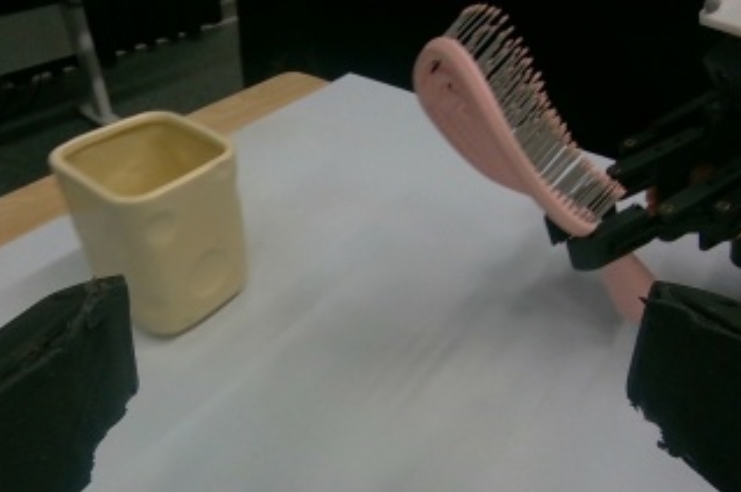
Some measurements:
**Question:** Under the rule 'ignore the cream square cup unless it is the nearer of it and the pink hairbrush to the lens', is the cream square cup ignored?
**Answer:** Yes

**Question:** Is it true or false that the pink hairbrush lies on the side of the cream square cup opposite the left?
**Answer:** True

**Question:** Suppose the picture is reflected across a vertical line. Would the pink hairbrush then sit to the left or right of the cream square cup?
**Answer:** Left

